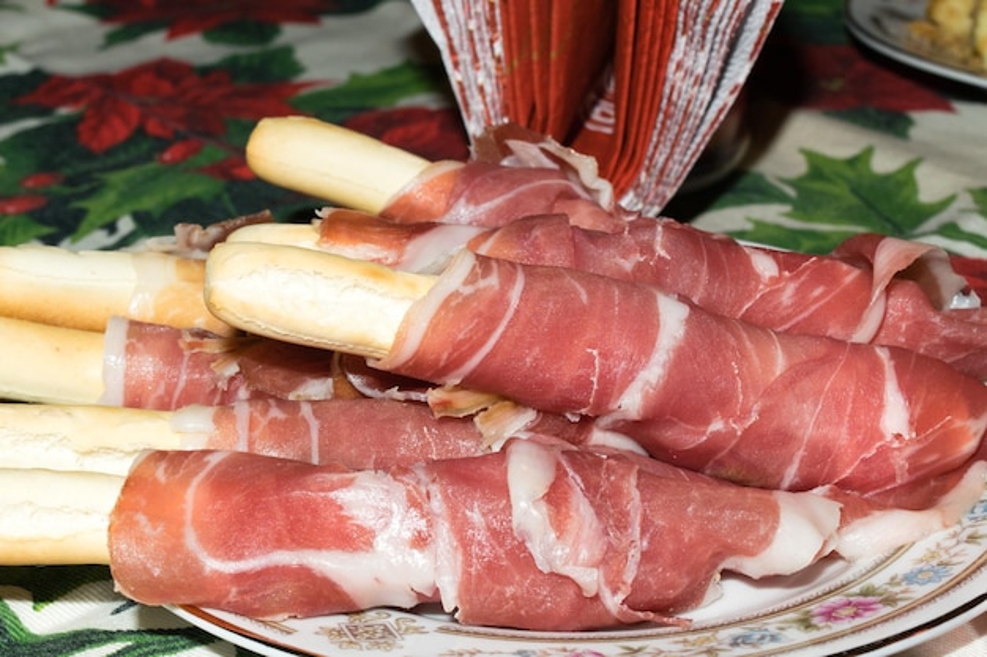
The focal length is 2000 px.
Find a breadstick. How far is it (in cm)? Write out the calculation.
Location: (311, 296)
Opposite edges: (207, 279), (405, 311)
Apparent size = √((405 - 207)² + (311 - 279)²) = 201 px
Physical size ≈ 3.5 cm
Depth = focal length × physical size / apparent size = 2000 × 3.5 / 201 = 34.8 cm
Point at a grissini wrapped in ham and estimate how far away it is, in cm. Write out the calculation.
Location: (450, 536)
Opposite edges: (109, 536), (828, 536)
Apparent size = 828 - 109 = 719 px
Physical size ≈ 12.7 cm
Depth = focal length × physical size / apparent size = 2000 × 12.7 / 719 = 35.3 cm
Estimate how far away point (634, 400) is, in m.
0.37
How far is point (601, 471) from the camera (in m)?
0.36
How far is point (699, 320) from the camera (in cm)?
37.4
